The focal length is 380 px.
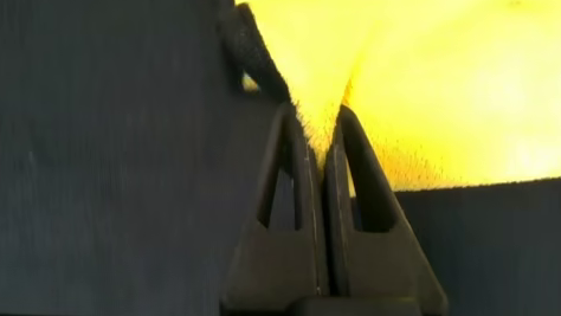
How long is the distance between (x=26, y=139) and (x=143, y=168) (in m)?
0.059

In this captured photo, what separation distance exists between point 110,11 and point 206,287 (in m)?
0.149

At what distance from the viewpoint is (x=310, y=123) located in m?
0.114

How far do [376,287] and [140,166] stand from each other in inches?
5.77

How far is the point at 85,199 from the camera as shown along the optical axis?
0.188m

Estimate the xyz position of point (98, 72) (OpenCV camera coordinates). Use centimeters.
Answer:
(-9.0, -4.2, 18.7)

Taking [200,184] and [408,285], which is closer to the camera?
[408,285]

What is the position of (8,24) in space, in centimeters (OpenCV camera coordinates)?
(-13.2, -6.5, 17.9)

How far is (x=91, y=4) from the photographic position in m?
0.184

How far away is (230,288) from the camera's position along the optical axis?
0.252ft

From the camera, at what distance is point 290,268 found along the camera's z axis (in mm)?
81

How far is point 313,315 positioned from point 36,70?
7.29 inches

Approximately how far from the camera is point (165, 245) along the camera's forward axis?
197 millimetres

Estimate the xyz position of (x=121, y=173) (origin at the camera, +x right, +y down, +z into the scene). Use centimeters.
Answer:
(-8.0, 0.8, 19.0)

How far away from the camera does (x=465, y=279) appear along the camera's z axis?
22.2cm

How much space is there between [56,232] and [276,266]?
0.155 metres

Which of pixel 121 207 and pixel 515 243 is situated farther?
pixel 515 243

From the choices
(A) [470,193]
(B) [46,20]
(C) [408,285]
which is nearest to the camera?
(C) [408,285]

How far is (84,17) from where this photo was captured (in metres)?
0.184

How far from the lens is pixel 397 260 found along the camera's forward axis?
0.084m

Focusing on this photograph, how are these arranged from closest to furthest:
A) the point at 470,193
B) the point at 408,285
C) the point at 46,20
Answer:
the point at 408,285
the point at 46,20
the point at 470,193

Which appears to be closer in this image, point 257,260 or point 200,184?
point 257,260

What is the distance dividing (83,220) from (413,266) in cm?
16.6
